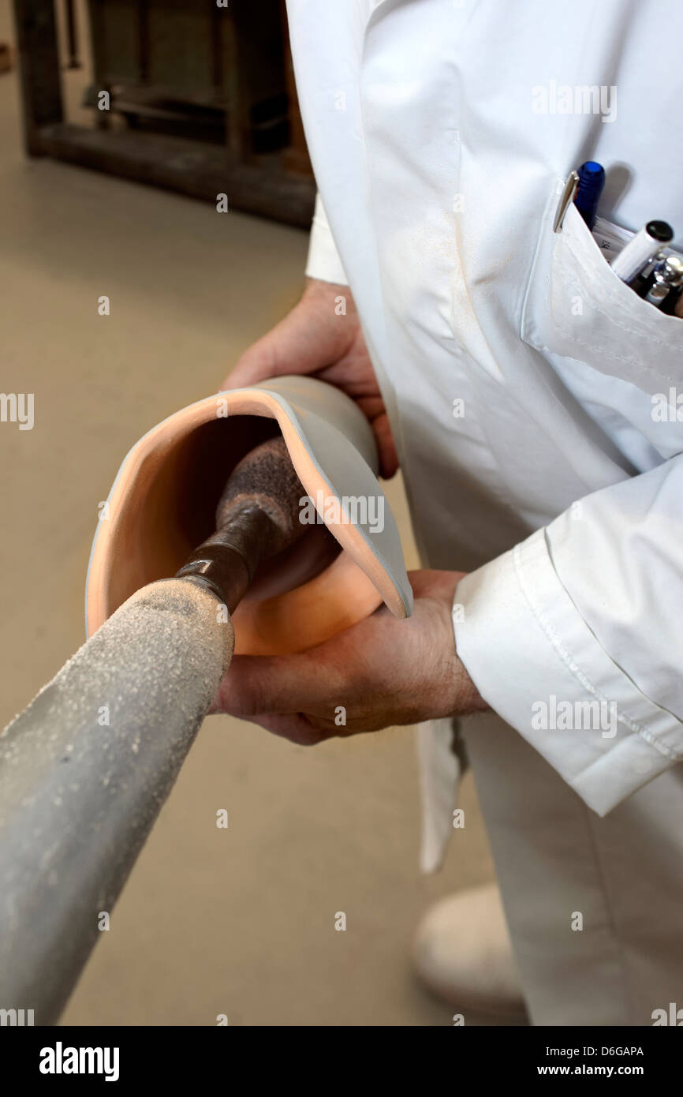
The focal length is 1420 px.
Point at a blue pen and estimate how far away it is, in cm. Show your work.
Pixel: (590, 190)
Endpoints: (587, 226), (592, 160)
Apparent span = sqrt((592 - 587)^2 + (226 - 160)^2) = 66 px
Actual span ≈ 3.5 cm
Distance from the camera = focal length * actual span / apparent span = 1420 * 3.5 / 66 = 75.3 cm
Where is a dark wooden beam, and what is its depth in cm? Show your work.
Pixel: (185, 170)
Endpoints: (41, 132), (312, 203)
Apparent span = sqrt((312 - 41)^2 + (203 - 132)^2) = 280 px
Actual span ≈ 50.4 cm
Distance from the camera = focal length * actual span / apparent span = 1420 * 50.4 / 280 = 255.6 cm
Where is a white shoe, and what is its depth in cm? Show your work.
Pixel: (469, 952)
Endpoints: (447, 896), (494, 1012)
Apparent span = sqrt((494 - 447)^2 + (1012 - 896)^2) = 125 px
Actual span ≈ 11.2 cm
Distance from the camera = focal length * actual span / apparent span = 1420 * 11.2 / 125 = 127.2 cm
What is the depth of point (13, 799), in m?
0.575
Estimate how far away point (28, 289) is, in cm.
224.0
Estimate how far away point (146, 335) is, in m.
2.125
